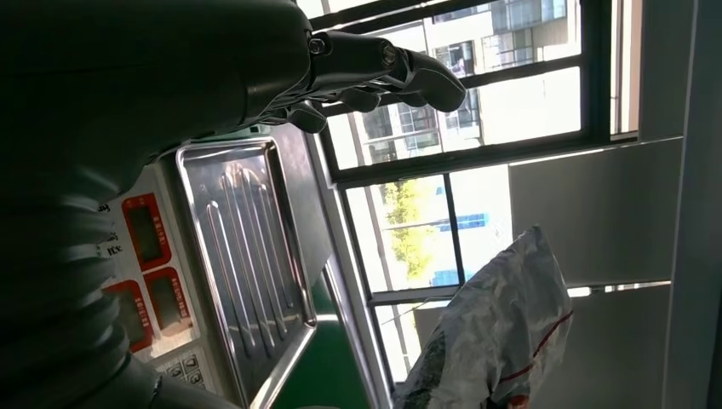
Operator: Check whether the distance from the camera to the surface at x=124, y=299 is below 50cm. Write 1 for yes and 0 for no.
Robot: 1
